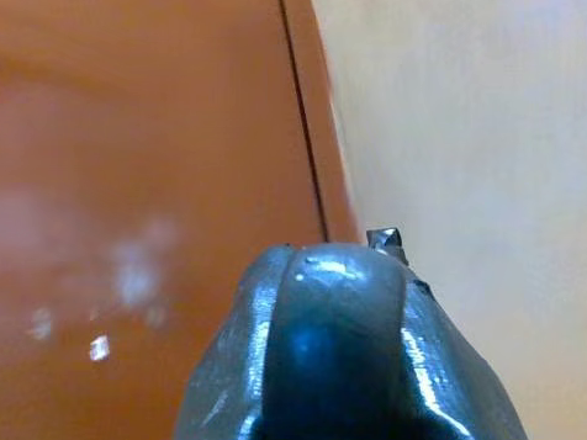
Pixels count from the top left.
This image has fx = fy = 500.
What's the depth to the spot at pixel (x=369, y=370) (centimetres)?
Estimated at 5.7 centimetres.
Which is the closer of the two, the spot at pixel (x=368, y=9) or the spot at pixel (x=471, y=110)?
I'd say the spot at pixel (x=471, y=110).
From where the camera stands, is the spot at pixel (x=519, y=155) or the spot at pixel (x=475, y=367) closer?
The spot at pixel (x=475, y=367) is closer to the camera.
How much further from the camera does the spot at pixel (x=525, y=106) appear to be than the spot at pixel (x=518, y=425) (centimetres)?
About 44.9 centimetres.
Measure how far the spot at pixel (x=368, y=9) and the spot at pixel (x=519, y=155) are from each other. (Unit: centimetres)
I get 27.3 centimetres.
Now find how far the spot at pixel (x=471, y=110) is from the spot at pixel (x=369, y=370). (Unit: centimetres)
Close to 53.5 centimetres.
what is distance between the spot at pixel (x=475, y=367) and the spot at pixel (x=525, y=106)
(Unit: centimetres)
That's roughly 51.2 centimetres.
